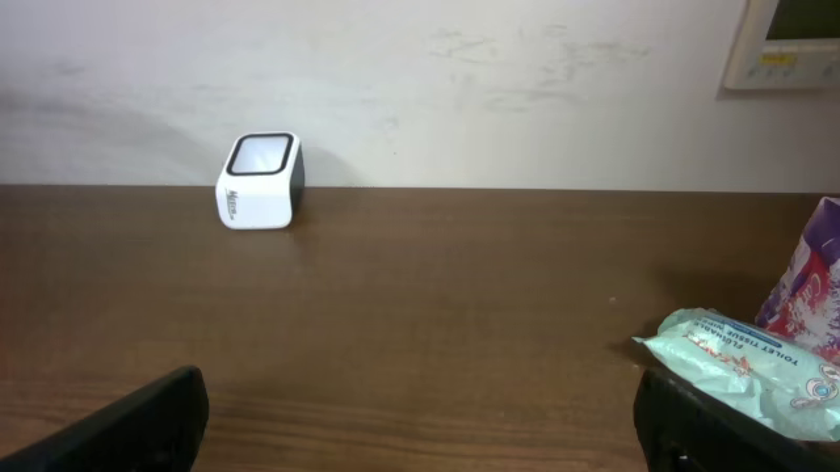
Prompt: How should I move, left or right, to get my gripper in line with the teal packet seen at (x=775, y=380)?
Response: Easy: right.

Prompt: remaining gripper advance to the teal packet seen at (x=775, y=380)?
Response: The teal packet seen at (x=775, y=380) is 13.6 cm ahead.

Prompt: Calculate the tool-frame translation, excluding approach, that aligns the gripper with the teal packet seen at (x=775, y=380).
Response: The in-plane displacement from the gripper axis to the teal packet seen at (x=775, y=380) amounts to 22.8 cm to the right and 12.6 cm down.

